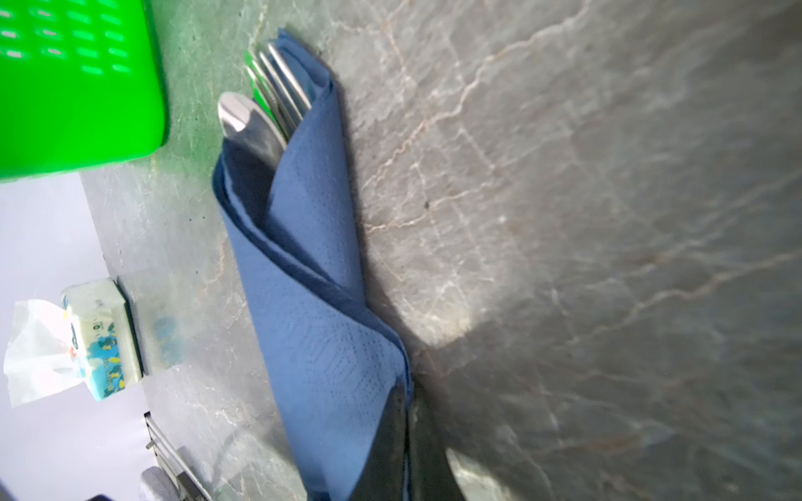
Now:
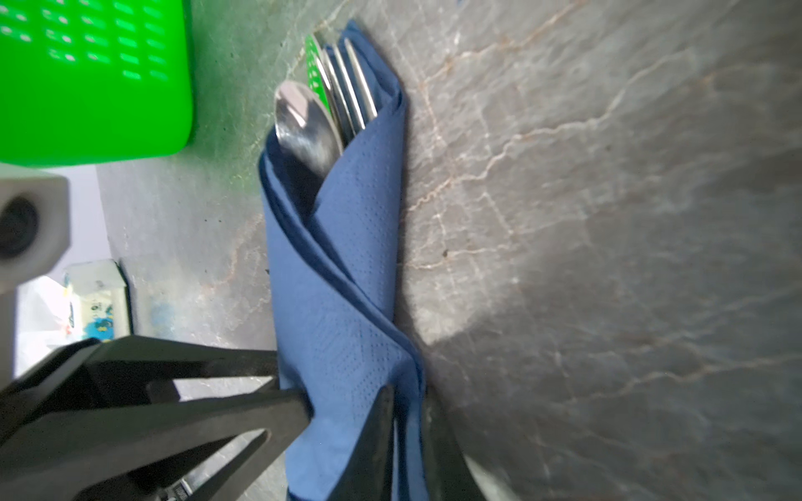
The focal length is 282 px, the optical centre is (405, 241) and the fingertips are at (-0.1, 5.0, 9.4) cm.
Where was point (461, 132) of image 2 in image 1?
[430, 67]
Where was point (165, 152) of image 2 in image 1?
[141, 152]
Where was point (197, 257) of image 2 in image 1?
[187, 259]
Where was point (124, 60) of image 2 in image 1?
[83, 55]
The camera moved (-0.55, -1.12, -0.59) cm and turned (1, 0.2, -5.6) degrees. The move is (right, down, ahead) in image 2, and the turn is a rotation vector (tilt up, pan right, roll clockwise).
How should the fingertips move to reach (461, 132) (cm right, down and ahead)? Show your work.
Match in image 1: (430, 67)
Lens distortion: small
With the camera's turn undone = (430, 67) rotated by (-1, -0.2, 5.6) degrees = (445, 77)
Parallax in y = 77 - 132 = -55 px
Pixels from centre = 77 - 241 = -164 px
Depth = (focal length * move down - pixels from centre * move ahead) / parallax = (282 * (-1.12) - (-164) * (-0.59)) / (-55) = (-315.84 - 96.76) / (-55) = -412.6 / (-55) = 7.5 cm
Right of the camera ≈ 1.5 cm
Down from the camera ≈ -2.7 cm
Offset = (right, down, depth) - fingertips = (1.5, -2.7, 7.5) - (-0.1, 5.0, 9.4) = (1.6, -7.7, -1.9) cm
If I closed now, would that point be between the fingertips? no
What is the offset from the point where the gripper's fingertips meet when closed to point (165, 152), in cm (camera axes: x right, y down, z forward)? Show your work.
Match in image 1: (141, 152)
Lens distortion: small
With the camera's turn undone = (141, 152) rotated by (-1, -0.2, 5.6) degrees = (150, 132)
Parallax in y = 132 - 152 = -20 px
Pixels from centre = 132 - 241 = -109 px
Depth = (focal length * move down - pixels from centre * move ahead) / parallax = (282 * (-1.12) - (-109) * (-0.59)) / (-20) = (-315.84 - 64.31) / (-20) = -380.15 / (-20) = 19.0 cm
Right of the camera ≈ -16.3 cm
Down from the camera ≈ -5.6 cm
Offset = (right, down, depth) - fingertips = (-16.3, -5.6, 19.0) - (-0.1, 5.0, 9.4) = (-16.2, -10.6, 9.6) cm
If I closed now, would that point be between the fingertips? no
